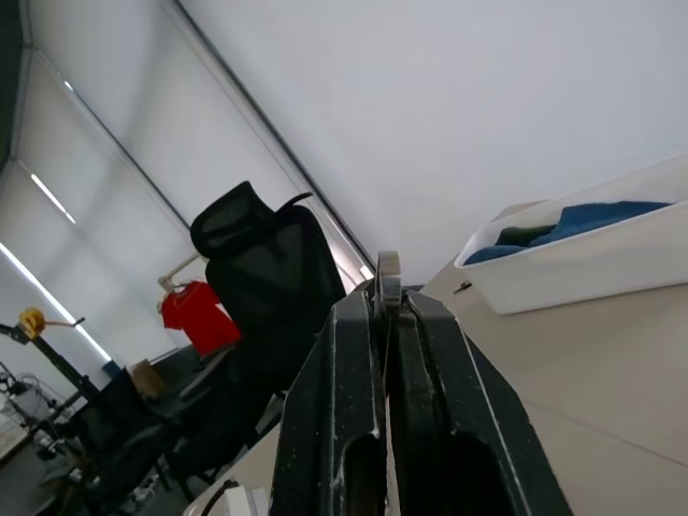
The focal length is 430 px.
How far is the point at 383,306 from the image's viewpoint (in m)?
0.082

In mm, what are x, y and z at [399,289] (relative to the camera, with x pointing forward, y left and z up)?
(84, -12, -7)

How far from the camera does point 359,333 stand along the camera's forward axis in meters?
0.074

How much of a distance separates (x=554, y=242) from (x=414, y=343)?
1.308 ft

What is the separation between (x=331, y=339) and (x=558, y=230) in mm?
450

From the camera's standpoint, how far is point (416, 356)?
0.232 feet

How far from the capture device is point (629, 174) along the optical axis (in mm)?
437

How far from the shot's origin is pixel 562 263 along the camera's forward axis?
0.427 meters

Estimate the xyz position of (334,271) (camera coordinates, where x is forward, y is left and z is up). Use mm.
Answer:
(1119, 15, -40)

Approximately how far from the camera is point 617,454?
292 mm

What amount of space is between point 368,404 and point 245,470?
641 mm

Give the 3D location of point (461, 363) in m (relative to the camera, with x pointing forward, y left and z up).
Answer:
(0.068, -0.019, -0.017)

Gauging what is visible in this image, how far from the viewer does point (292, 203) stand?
1.126m

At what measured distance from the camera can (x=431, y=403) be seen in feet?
0.207

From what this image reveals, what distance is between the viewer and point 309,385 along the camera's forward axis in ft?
0.220

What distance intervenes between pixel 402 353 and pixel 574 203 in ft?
1.622
